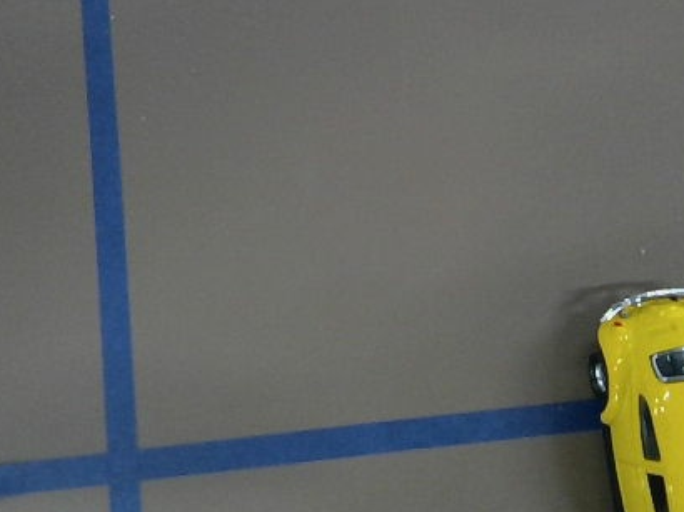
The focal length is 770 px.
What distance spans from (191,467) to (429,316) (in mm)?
94

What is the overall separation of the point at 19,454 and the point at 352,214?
13.7 centimetres

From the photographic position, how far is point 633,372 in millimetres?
229

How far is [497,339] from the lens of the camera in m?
0.26

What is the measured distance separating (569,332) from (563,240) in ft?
0.10

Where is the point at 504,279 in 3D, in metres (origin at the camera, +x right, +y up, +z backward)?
(0.055, -0.008, -0.261)

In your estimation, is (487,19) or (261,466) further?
(487,19)

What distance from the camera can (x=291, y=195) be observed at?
26.9 cm

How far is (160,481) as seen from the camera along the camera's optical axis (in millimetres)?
256

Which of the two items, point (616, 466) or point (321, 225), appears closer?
point (616, 466)

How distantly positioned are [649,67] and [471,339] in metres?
0.12

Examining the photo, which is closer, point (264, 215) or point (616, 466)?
point (616, 466)

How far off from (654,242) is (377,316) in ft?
0.32

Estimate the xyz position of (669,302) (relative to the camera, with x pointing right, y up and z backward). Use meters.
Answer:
(0.105, -0.015, -0.244)

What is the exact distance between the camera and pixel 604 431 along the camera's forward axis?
0.807 feet

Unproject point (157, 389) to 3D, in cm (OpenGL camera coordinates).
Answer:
(-6.2, -4.5, -26.0)

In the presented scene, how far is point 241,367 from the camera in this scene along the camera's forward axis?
0.26 meters

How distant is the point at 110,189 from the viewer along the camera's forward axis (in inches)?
10.71

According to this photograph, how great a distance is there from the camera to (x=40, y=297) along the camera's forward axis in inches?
10.46

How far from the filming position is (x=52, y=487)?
0.26m

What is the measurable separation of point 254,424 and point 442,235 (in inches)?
3.54
